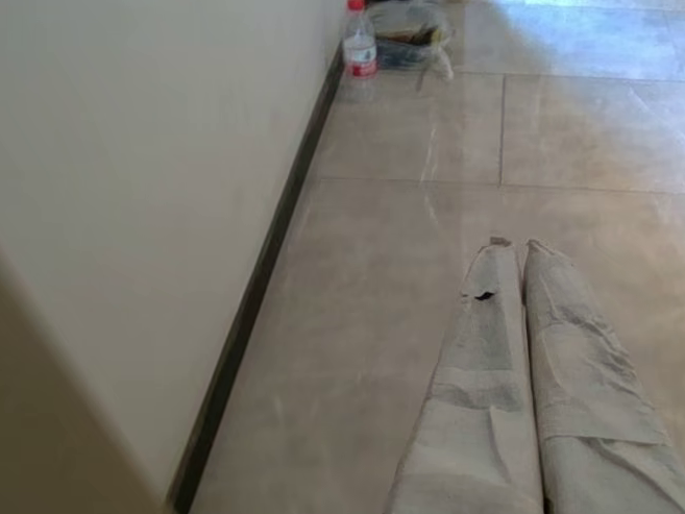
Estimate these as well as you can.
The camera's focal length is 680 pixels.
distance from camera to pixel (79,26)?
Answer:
Maybe 63.1 cm.
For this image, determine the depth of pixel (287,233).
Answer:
I'd say 119.3 cm.
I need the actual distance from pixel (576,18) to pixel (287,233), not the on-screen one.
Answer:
Roughly 102.6 cm in a straight line.
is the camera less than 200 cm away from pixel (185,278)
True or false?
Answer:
True
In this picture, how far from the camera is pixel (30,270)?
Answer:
It's 57.8 cm away.
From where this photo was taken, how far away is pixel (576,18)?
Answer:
169.6 cm.
